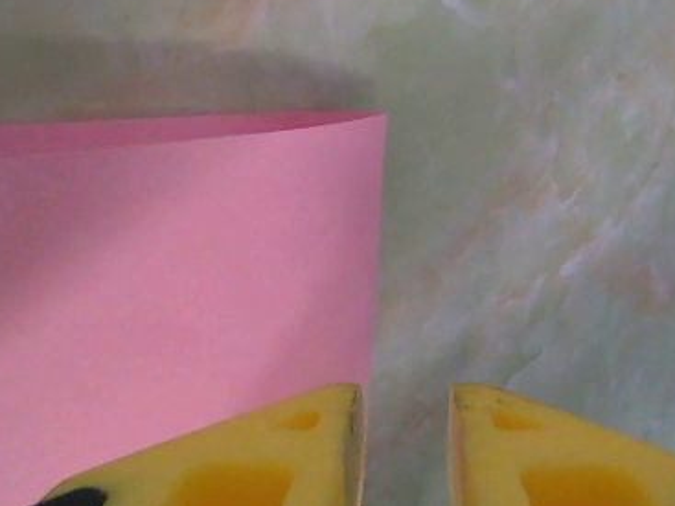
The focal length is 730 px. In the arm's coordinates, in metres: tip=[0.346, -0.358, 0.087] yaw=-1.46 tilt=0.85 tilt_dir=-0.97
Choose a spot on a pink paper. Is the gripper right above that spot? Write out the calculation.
Pink paper: pixel (113, 289)
Where the gripper would land: (176, 262)
Gap right in the picture ≈ -0.012 m
Gap up in the picture ≈ -0.004 m
Picture right, in the arm's axes = (cos(yaw), sin(yaw)) = (cos(-1.46), sin(-1.46)) = (0.111, -0.994)
Picture up, in the arm's axes = (-sin(yaw), cos(yaw)) = (0.994, 0.111)
Move = gap right · picture right + gap up · picture up = -0.012 · (0.111, -0.994) + (-0.004) · (0.994, 0.111) = (-0.005, 0.011) m
New position = tip + move = (0.346, -0.358) + (-0.005, 0.011) = (0.341, -0.347) m
Distance to move = √((-0.005)² + 0.011²) = 0.012 m
Lined up (within 0.02 m)? 0.012 < 0.02, so yes
